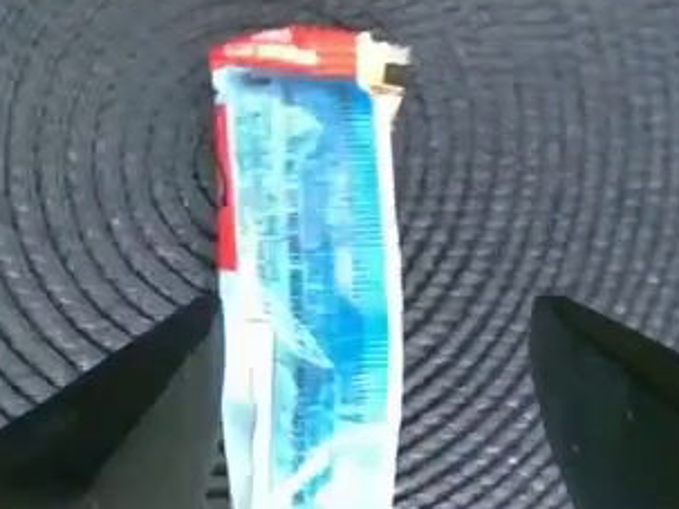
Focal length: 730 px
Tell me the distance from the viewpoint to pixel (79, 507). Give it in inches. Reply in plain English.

Roughly 2.2 inches.

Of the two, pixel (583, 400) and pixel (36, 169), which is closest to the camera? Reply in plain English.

Pretty sure it's pixel (583, 400).

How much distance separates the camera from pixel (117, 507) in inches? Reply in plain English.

Its depth is about 2.5 inches.

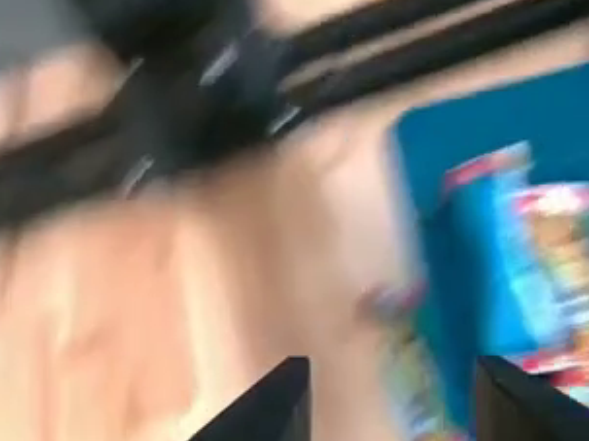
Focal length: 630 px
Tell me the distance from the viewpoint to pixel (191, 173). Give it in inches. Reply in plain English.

Roughly 18.0 inches.

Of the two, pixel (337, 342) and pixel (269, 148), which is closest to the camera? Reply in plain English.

Pretty sure it's pixel (337, 342).

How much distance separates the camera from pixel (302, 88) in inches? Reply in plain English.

Its depth is about 17.9 inches.

